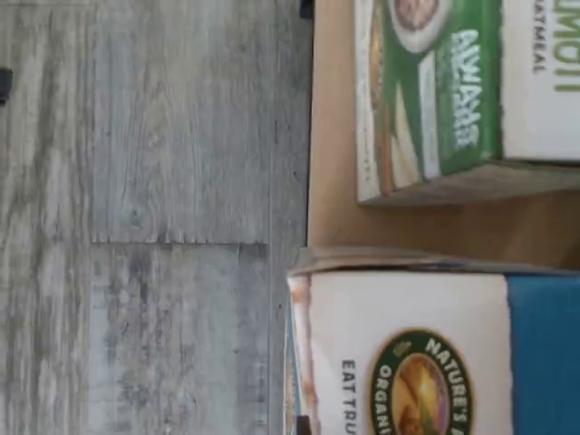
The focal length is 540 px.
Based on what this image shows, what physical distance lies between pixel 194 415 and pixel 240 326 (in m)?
0.073

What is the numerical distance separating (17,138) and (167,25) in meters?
0.140

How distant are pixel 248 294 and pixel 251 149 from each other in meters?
0.109

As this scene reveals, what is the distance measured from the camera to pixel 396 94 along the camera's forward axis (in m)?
0.209

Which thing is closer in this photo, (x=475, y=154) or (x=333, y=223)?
(x=475, y=154)

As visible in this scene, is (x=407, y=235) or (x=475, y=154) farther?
(x=407, y=235)

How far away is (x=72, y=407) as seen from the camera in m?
0.405

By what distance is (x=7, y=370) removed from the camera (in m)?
0.406

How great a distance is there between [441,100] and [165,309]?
11.96 inches

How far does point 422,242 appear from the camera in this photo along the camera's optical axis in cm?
32.9

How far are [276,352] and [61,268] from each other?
0.171m

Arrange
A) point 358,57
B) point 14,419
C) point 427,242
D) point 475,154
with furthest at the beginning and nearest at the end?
point 14,419 > point 427,242 > point 358,57 > point 475,154

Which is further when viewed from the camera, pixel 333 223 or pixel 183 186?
pixel 183 186

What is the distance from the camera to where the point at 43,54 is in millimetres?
412

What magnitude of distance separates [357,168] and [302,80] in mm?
115

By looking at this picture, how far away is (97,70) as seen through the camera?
411 millimetres

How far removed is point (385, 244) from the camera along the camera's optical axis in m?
0.329

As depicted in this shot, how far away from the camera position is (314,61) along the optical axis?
1.094 ft

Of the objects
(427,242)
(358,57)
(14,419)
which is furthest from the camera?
(14,419)

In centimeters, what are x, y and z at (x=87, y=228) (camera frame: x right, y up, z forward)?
(-15.6, -0.1, 40.8)

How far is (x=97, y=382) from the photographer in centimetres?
40.6

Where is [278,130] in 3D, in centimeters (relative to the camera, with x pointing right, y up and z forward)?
(-1.4, 7.3, 41.1)

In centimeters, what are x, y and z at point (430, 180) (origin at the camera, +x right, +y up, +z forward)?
(4.2, 1.5, 17.5)
